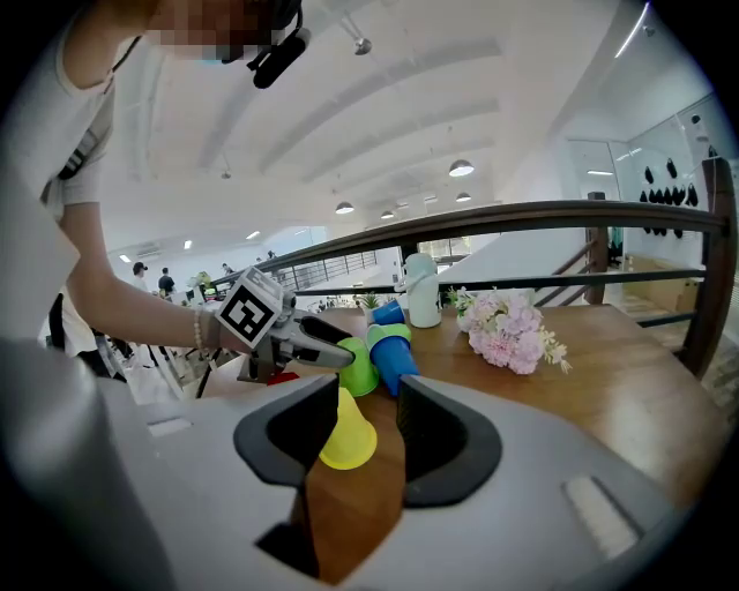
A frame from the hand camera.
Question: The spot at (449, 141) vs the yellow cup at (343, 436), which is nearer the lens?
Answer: The yellow cup at (343, 436)

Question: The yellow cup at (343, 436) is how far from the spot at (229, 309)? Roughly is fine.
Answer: 0.19 meters

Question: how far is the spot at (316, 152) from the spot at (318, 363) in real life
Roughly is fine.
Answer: 4.70 meters

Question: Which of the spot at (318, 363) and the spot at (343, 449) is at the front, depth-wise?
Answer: The spot at (343, 449)

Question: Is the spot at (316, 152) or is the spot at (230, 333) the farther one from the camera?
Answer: The spot at (316, 152)

